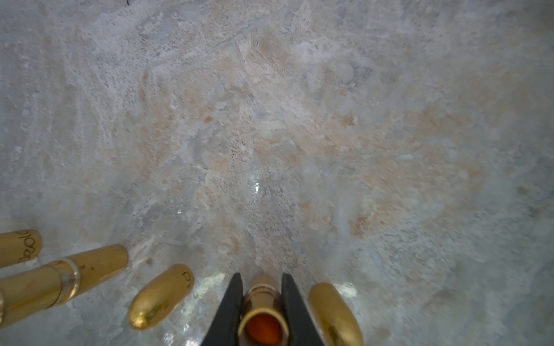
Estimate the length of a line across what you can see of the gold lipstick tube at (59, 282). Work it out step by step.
Physical size ~ 1.9 cm
Edge pixels: (51, 261), (67, 300)
Apparent size = sqrt((67 - 51)**2 + (300 - 261)**2) = 42 px
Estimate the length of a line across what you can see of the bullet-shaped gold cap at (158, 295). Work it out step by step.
Physical size ~ 1.8 cm
Edge pixels: (147, 283), (172, 310)
Apparent size = sqrt((172 - 147)**2 + (310 - 283)**2) = 37 px
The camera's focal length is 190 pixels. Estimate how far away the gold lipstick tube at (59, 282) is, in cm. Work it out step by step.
Distance from the camera = focal length * physical size / apparent size = 190 * 1.9 / 42 = 8.6 cm
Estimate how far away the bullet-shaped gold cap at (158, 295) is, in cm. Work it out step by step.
Distance from the camera = focal length * physical size / apparent size = 190 * 1.8 / 37 = 9.2 cm
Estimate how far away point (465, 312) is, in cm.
11.6
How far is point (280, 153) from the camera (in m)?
0.13
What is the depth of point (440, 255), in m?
0.12
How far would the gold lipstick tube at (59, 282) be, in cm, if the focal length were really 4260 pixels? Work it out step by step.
Distance from the camera = focal length * physical size / apparent size = 4260 * 1.9 / 42 = 192.7 cm
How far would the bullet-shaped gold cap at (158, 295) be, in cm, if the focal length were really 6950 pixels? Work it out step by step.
Distance from the camera = focal length * physical size / apparent size = 6950 * 1.8 / 37 = 338.1 cm
